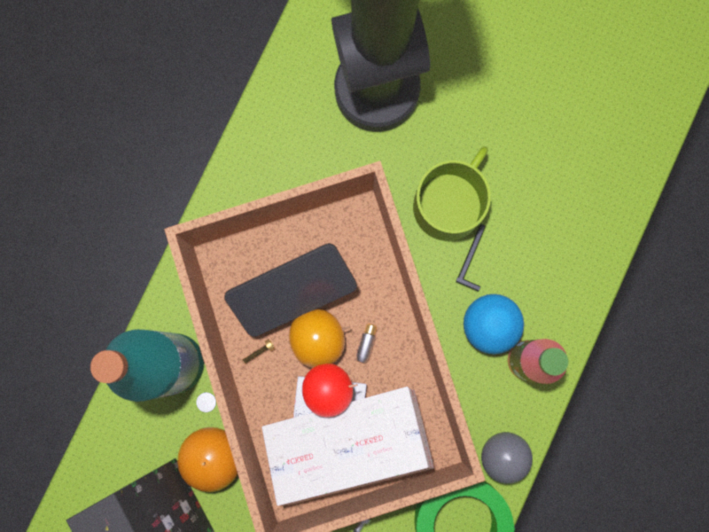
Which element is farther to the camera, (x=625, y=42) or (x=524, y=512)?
(x=524, y=512)

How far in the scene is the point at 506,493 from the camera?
1092 mm

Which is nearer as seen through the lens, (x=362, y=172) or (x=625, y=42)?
(x=362, y=172)

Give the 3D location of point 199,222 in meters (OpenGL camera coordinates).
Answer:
(-0.177, 0.050, -1.006)

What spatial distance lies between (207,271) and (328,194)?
7.47 inches

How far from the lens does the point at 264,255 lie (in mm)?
1120

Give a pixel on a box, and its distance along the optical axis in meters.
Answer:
(347, 448), 1.007 meters

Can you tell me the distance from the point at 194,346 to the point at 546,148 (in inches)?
20.24

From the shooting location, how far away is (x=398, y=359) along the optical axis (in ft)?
3.628

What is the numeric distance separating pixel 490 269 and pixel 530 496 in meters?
0.802

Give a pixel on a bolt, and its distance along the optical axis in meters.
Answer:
[260,351], 1.097 meters

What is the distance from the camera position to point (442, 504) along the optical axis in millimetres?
1044

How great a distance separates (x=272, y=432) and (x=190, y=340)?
154 millimetres

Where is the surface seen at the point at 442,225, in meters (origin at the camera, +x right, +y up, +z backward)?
(0.113, 0.052, -1.122)

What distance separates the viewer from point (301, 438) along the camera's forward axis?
102.4 centimetres

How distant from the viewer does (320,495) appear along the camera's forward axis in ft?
3.318

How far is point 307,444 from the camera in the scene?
40.17 inches

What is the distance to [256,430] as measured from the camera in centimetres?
109.8

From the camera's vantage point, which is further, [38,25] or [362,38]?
[38,25]
